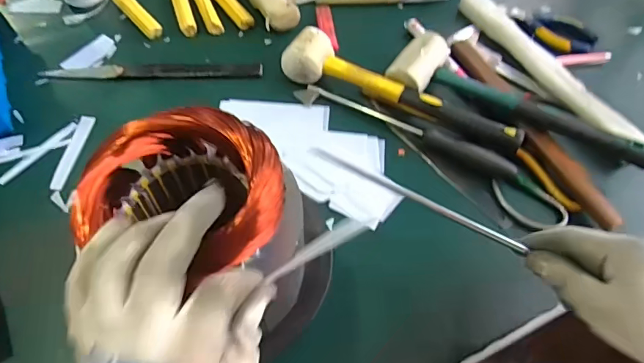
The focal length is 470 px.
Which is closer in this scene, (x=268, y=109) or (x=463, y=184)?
(x=463, y=184)

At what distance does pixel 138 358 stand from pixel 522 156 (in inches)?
17.14

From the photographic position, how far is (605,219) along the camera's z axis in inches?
18.04

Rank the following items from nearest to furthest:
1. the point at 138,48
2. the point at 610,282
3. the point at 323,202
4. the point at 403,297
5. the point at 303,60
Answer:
1. the point at 610,282
2. the point at 403,297
3. the point at 323,202
4. the point at 303,60
5. the point at 138,48

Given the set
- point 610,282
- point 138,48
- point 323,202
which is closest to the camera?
point 610,282

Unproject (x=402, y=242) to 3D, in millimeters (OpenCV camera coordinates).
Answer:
(79, 60, 462)

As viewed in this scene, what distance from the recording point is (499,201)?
19.27 inches

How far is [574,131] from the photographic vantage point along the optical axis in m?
0.487

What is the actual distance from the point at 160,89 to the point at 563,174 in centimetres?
47.0

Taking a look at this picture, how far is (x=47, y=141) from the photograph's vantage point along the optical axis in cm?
53.3

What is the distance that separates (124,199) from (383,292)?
24.5 cm

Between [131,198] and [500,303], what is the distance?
0.343 m

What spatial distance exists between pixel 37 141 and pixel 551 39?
645 mm

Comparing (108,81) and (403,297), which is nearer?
(403,297)

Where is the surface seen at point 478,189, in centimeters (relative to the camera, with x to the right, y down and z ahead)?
(16.7, 0.8, 49.9)

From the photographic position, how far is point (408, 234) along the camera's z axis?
0.466m

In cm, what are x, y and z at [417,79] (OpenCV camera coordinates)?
(11.0, -11.7, 53.8)

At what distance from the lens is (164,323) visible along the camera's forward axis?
0.712 ft

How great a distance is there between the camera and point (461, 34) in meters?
0.634

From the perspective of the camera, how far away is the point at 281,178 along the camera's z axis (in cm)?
29.8

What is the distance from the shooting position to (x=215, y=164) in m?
0.351

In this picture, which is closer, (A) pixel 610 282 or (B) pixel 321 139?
(A) pixel 610 282

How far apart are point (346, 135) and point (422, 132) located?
8.5 cm
